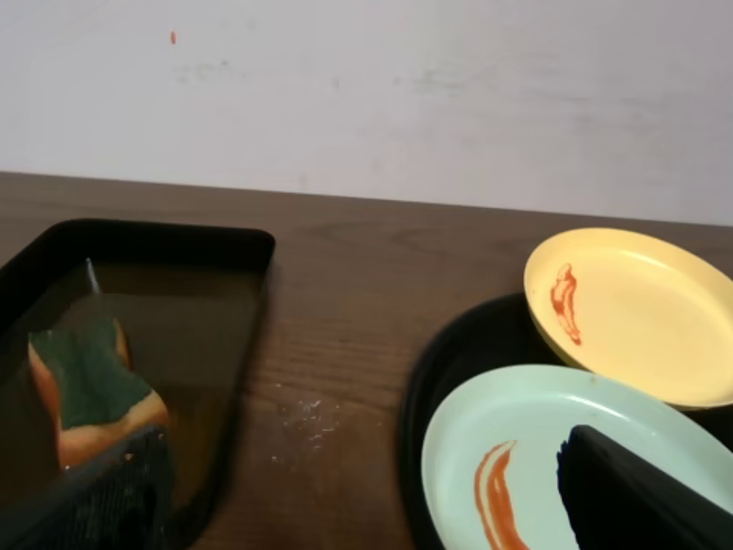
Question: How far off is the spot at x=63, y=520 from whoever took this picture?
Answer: 65 millimeters

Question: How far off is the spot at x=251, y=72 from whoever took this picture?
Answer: 542 millimeters

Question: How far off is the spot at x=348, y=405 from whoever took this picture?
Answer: 319 millimeters

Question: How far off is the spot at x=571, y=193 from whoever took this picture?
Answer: 612 millimeters

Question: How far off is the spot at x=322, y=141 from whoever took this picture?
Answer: 580 millimeters

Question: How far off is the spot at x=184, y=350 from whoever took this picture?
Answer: 348 millimeters

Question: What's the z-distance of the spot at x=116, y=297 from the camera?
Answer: 395 millimeters

